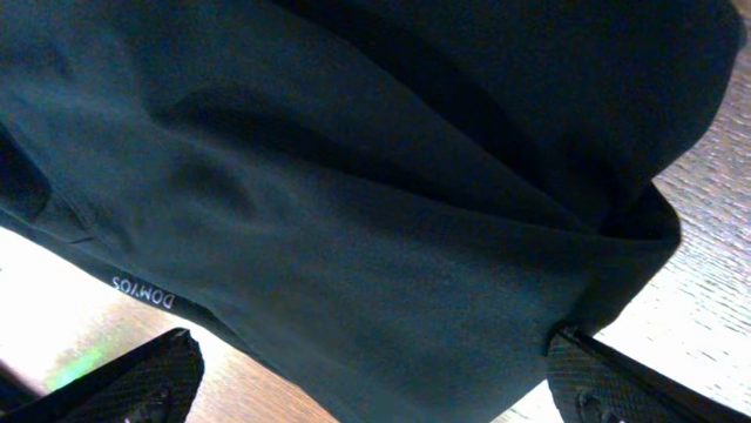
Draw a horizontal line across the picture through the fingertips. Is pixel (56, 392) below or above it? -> Pixel (56, 392) appears below the fingertips in the picture.
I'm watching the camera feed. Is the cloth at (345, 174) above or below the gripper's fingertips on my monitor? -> The cloth at (345, 174) appears above the gripper's fingertips in the image.
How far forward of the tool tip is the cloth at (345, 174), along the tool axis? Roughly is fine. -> Close to 1 in.
